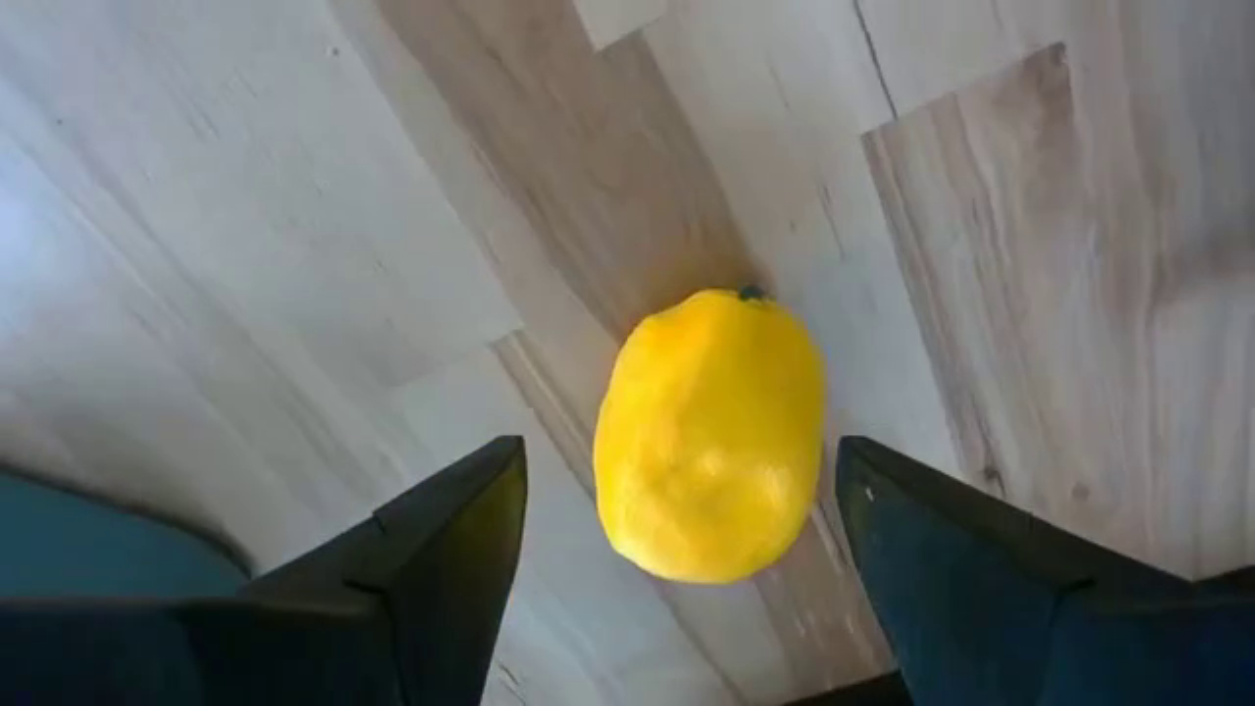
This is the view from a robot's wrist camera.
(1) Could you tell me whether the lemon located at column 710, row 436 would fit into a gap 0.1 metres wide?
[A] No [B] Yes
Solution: B
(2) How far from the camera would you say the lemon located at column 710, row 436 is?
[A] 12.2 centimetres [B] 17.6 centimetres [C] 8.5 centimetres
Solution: A
